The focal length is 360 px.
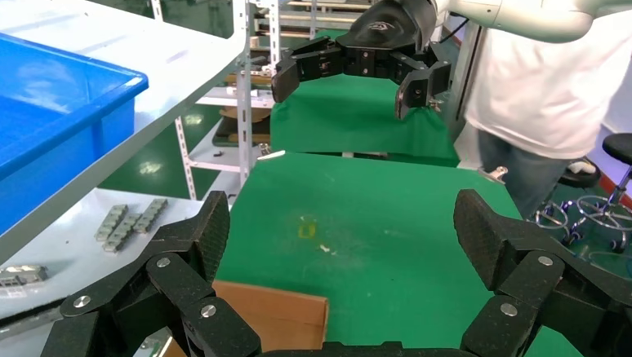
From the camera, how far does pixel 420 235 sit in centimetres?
67.1

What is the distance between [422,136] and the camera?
1.368 meters

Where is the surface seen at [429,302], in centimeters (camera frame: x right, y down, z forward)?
(17.6, 19.3, 54.8)

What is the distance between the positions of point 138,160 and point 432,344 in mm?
2350

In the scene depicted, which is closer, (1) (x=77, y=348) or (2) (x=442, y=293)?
(1) (x=77, y=348)

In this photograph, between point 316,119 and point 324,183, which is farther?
point 316,119

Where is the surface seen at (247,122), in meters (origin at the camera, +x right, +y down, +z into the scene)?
(-0.156, -0.127, 0.805)

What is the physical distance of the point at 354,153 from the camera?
4.794ft

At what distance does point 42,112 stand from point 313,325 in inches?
16.51

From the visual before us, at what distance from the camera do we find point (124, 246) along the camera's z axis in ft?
2.438

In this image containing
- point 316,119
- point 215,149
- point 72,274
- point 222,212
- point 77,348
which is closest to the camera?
point 77,348

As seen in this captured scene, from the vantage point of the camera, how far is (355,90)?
1.341m

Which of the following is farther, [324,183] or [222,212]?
[324,183]

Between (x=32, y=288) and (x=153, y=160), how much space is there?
1.845m

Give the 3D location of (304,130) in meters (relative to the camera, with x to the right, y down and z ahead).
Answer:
(-0.046, -0.188, 1.381)

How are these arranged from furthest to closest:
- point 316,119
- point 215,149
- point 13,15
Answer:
point 215,149 > point 316,119 > point 13,15

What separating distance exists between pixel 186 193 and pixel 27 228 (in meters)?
1.931

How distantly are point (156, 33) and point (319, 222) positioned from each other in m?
0.453

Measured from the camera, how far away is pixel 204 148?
174.5 centimetres

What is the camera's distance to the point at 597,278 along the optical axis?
0.097 metres

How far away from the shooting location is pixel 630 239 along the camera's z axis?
205.5cm

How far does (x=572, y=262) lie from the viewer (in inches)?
4.09

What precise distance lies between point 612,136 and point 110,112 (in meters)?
2.342
